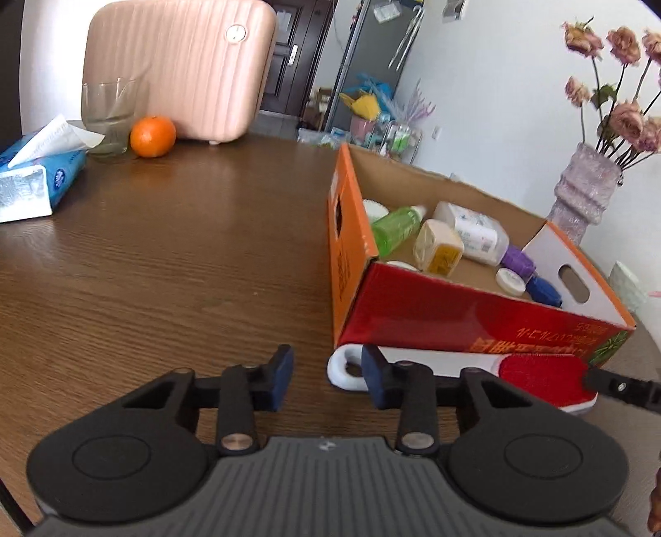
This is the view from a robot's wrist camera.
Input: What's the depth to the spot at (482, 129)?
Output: 1221 mm
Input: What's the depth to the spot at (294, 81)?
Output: 3808 mm
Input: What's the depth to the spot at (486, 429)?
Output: 59 mm
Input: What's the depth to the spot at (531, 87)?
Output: 872 mm
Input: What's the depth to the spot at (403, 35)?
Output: 2133 mm
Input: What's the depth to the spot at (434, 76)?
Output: 1747 mm
